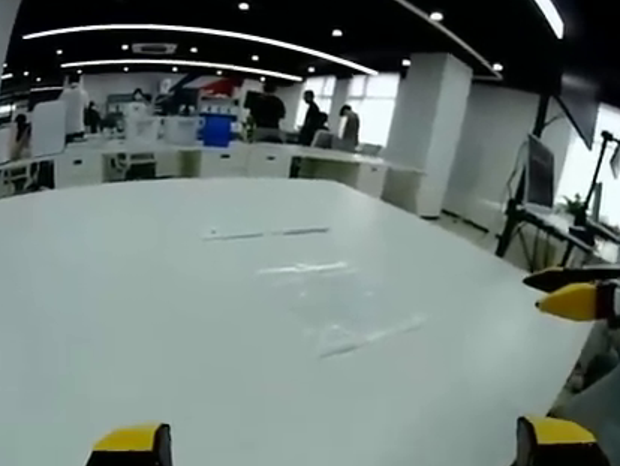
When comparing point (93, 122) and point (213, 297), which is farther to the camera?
point (93, 122)

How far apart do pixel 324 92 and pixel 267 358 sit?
23.955 ft

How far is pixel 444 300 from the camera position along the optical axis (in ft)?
1.603

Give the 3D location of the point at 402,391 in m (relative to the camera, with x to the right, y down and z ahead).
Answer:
(0.091, 0.158, 0.280)

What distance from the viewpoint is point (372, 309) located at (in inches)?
16.97

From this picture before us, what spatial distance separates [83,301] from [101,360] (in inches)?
4.98

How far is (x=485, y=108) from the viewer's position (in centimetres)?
453.0

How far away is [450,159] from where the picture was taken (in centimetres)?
470.4

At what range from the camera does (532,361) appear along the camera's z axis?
0.342m

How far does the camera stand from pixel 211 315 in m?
0.363

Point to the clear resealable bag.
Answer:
[352, 324]

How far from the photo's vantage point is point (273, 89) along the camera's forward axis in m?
6.682

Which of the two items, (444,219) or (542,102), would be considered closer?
(542,102)

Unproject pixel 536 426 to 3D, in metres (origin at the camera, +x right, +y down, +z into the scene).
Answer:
(0.074, 0.061, 0.069)

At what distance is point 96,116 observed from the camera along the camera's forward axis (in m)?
4.539

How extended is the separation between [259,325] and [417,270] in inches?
14.20

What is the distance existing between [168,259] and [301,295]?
0.753 feet

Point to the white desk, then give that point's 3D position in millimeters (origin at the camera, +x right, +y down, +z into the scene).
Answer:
(75, 339), at (-267, 104, 269)

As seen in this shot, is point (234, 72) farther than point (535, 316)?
Yes
